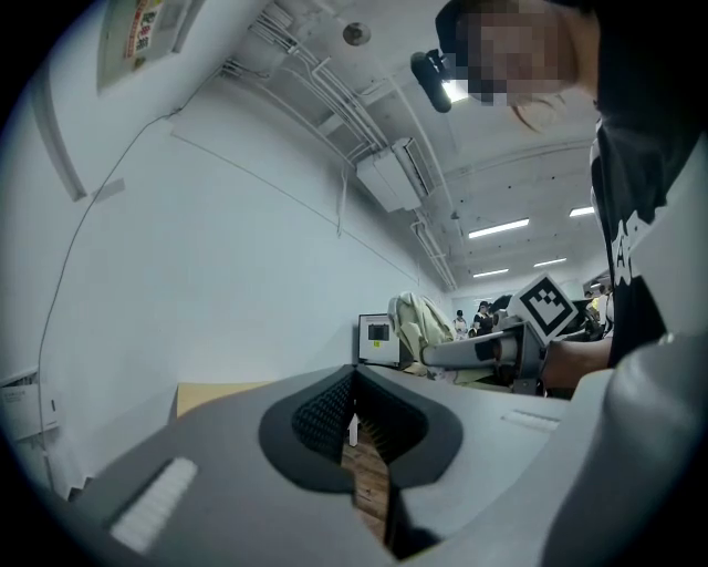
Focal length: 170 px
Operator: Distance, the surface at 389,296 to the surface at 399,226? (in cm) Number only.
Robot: 170
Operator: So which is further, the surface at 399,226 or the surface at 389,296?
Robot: surface at 399,226
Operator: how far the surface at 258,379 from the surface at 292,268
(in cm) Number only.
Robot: 78
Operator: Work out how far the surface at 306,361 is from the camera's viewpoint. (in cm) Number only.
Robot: 113
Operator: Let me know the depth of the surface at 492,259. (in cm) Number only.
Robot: 470
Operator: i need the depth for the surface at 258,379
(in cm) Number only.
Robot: 84
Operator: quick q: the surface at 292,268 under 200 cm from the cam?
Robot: yes
